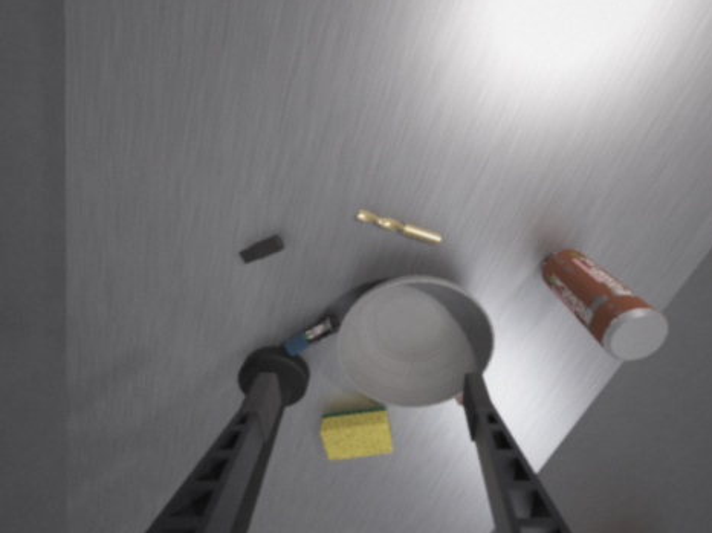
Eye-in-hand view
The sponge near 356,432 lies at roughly 48.7cm from the camera.
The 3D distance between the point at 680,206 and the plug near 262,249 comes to 46.5cm.
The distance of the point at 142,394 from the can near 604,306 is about 57.4cm.
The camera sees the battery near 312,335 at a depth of 43.3cm.
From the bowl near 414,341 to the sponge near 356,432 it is 15.5cm.
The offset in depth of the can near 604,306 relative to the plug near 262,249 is -10.8cm.
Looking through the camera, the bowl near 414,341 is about 44.6cm away.
